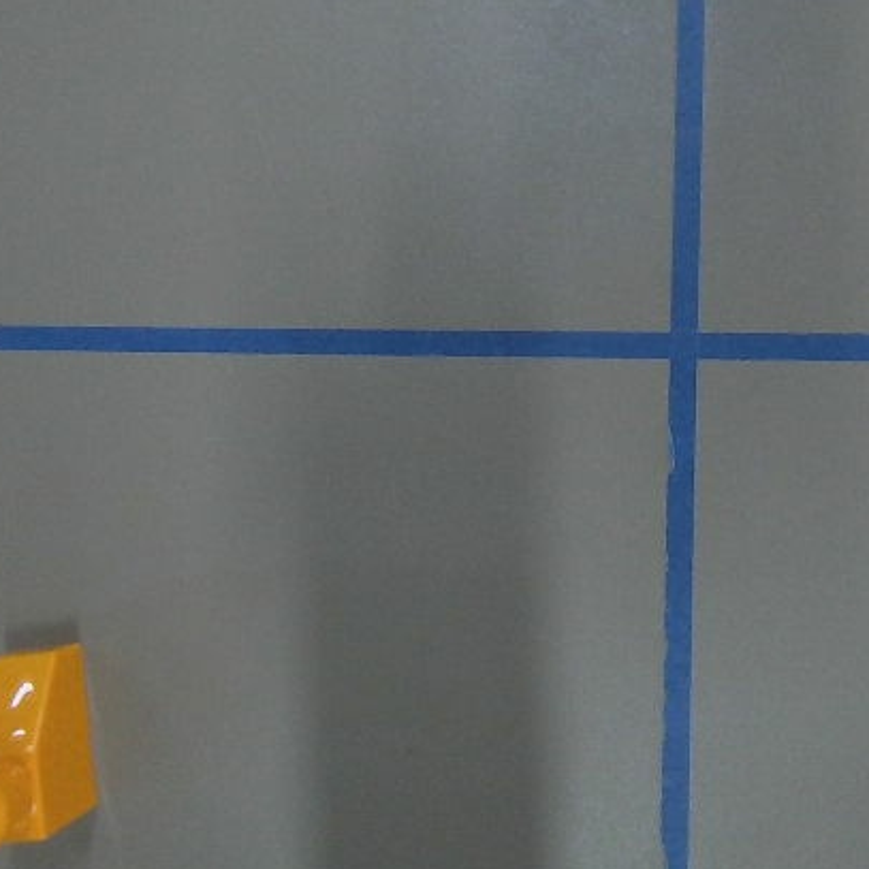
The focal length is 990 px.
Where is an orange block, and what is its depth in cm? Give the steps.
Location: (22, 786)
Endpoints: (1, 656), (20, 839)
Apparent size = sqrt((20 - 1)^2 + (839 - 656)^2) = 184 px
Physical size: about 6.5 cm
Distance = focal length * physical size / apparent size = 990 * 6.5 / 184 = 35.0 cm
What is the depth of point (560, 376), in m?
0.37
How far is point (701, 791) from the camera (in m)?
0.36
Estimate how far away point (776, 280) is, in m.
0.36
